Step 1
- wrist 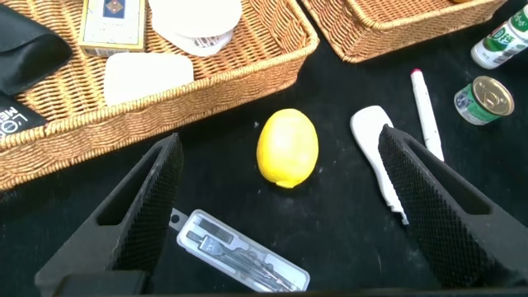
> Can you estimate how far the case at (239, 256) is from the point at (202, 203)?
2.4 in
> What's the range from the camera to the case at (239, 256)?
9.5 in
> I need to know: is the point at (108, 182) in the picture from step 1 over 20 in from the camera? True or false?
false
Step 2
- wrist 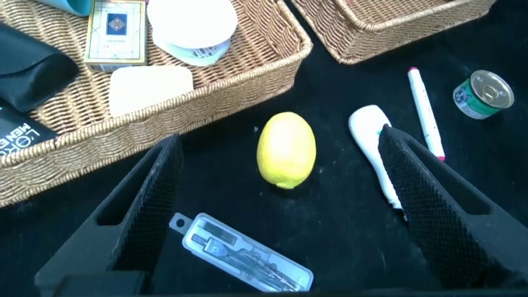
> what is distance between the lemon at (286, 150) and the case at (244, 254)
4.2 in
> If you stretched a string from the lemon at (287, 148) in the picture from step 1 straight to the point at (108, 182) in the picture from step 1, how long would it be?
6.8 in
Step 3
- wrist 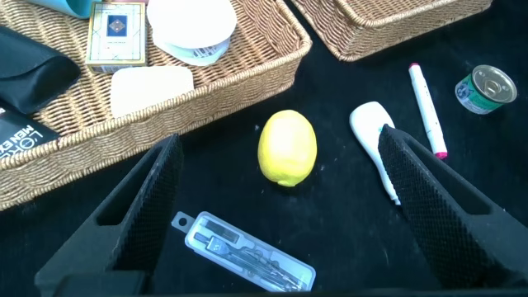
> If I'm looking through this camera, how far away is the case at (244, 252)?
9.9 in
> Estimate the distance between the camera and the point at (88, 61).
11.4 in
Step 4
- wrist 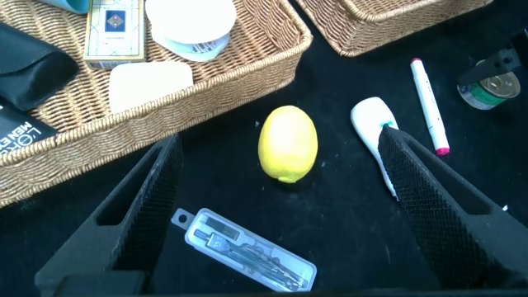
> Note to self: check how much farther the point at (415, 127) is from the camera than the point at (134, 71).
3.0 in
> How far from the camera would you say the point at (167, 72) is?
11.3 in
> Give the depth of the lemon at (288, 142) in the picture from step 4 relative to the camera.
10.0 in
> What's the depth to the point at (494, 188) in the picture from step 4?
13.3 in
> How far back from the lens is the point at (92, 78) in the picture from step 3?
12.0 in
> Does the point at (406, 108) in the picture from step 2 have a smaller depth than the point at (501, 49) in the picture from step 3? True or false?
true
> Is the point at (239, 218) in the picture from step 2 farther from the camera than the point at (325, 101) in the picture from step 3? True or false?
false
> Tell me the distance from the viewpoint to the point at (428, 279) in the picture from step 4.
10.9 in
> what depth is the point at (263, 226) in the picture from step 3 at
10.8 in
